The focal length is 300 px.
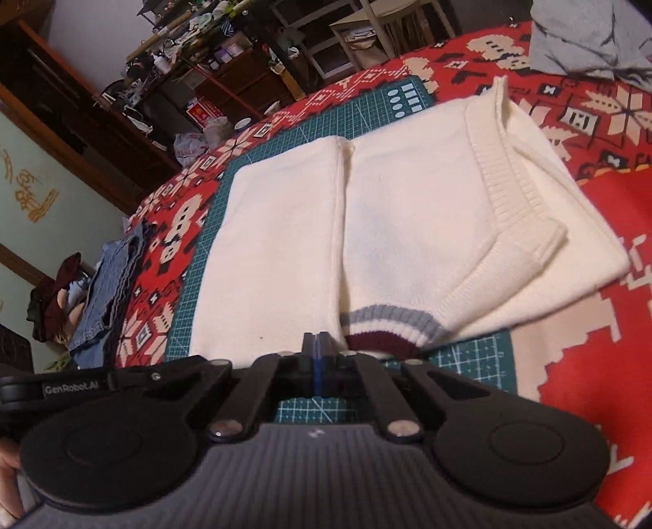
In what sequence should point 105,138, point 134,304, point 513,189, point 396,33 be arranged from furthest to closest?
point 105,138 > point 396,33 > point 134,304 > point 513,189

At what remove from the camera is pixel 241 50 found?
1.494m

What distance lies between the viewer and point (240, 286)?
0.223 m

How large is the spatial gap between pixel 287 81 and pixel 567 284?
6.293ft

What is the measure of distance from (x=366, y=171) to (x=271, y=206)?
83 mm

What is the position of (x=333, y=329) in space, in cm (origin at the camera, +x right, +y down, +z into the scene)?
(1.1, 3.6, 17.2)

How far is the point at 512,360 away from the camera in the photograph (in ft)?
0.409

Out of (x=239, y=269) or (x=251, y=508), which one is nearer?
(x=251, y=508)

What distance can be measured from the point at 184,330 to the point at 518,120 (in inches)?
14.33

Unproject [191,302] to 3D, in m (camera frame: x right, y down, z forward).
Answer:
(-0.130, 0.039, 0.300)

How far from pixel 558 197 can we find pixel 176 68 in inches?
86.74

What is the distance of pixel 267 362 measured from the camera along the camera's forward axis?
9.1 cm

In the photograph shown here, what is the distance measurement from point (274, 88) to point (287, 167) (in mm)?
1772

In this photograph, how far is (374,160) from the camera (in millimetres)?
233

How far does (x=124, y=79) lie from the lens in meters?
1.756

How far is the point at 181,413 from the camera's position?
5.8cm

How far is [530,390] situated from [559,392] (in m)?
0.017

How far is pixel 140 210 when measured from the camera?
0.622 meters

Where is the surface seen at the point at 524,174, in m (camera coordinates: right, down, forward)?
(0.133, -0.059, 0.152)

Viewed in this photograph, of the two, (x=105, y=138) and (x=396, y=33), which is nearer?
(x=396, y=33)

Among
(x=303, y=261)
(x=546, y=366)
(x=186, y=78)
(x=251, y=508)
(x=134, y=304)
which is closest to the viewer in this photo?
(x=251, y=508)

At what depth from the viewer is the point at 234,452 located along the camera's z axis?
0.158ft

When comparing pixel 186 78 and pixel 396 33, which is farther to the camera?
pixel 186 78
